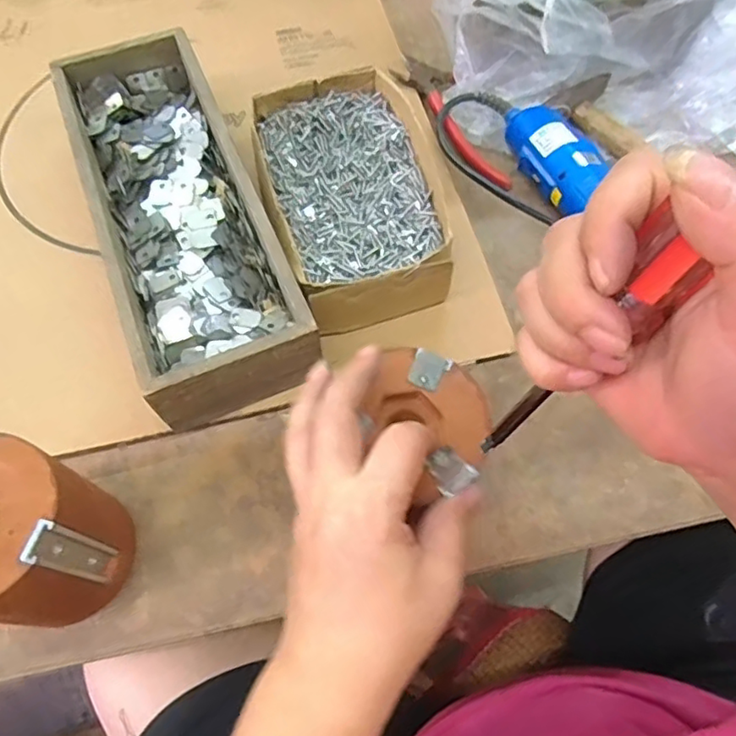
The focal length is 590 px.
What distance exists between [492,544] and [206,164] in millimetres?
323

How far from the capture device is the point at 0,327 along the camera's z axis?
15.82 inches

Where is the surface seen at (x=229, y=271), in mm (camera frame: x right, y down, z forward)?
(-92, -64, 395)

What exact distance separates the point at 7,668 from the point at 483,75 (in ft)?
1.699

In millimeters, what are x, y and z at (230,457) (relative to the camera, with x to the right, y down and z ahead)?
(-87, 56, 374)

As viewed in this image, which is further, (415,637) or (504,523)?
(504,523)

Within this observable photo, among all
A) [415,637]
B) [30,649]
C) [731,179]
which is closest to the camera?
[731,179]

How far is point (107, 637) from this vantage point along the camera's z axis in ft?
1.088

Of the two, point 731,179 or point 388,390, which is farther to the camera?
point 388,390

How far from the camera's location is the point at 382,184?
0.420 meters

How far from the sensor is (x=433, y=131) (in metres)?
0.473

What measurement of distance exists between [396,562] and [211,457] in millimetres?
188

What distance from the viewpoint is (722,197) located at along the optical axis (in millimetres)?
137

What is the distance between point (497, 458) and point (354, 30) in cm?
39.7

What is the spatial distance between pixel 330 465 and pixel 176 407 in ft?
0.447

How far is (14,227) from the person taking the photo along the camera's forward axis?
1.422 ft

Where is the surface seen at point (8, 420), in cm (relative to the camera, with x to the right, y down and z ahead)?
(-22.8, 3.3, 37.6)

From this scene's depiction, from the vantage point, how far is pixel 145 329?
0.350 meters

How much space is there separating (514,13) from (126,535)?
1.452 feet

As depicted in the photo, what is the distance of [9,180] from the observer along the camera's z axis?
45.1 centimetres

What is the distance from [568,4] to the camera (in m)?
0.423

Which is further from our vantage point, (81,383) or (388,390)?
(81,383)

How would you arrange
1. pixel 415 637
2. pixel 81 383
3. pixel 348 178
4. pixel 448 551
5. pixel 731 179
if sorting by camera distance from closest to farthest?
1. pixel 731 179
2. pixel 415 637
3. pixel 448 551
4. pixel 81 383
5. pixel 348 178
